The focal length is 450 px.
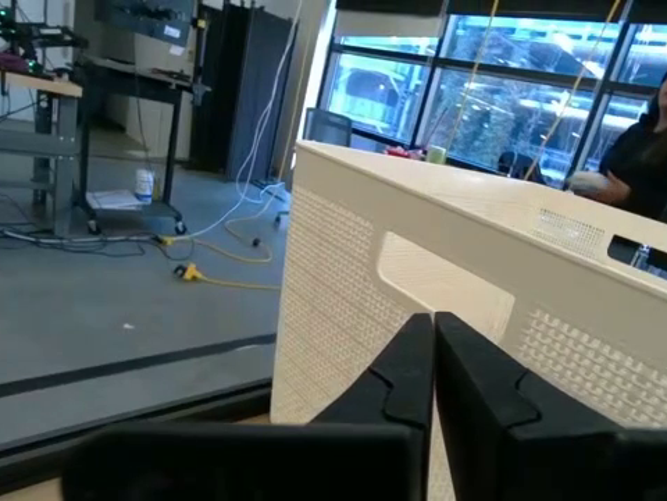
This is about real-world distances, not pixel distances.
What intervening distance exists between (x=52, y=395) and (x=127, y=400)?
0.725 feet

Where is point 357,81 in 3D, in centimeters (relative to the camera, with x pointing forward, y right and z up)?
(501.3, 28.1, 187.8)

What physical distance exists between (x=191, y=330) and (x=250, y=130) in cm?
311.6

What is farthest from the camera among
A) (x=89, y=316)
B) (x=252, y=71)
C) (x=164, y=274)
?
(x=252, y=71)

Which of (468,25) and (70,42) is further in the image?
(468,25)

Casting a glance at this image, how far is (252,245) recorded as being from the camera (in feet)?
10.989

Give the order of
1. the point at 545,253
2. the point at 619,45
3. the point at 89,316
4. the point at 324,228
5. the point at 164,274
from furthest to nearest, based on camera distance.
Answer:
the point at 619,45 → the point at 164,274 → the point at 89,316 → the point at 324,228 → the point at 545,253

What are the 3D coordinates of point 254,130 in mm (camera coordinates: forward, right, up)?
(4795, -802, 1251)

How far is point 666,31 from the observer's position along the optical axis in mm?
2931

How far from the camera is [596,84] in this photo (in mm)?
3235

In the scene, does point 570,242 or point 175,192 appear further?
point 175,192

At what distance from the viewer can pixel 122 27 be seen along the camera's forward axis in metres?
2.735

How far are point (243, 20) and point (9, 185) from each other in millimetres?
2664

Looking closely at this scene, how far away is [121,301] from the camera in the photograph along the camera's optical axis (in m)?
2.207

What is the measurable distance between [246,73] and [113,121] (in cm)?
130.9

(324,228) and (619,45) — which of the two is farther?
(619,45)

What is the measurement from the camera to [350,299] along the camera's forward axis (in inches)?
9.53

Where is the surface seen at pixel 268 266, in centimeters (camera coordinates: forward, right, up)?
(304.3, -41.9, -10.6)

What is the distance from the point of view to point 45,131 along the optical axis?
104.57 inches

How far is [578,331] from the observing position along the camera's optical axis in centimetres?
14.5

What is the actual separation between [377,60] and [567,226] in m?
4.766

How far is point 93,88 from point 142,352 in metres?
1.630

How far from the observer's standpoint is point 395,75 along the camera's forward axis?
4.646 m
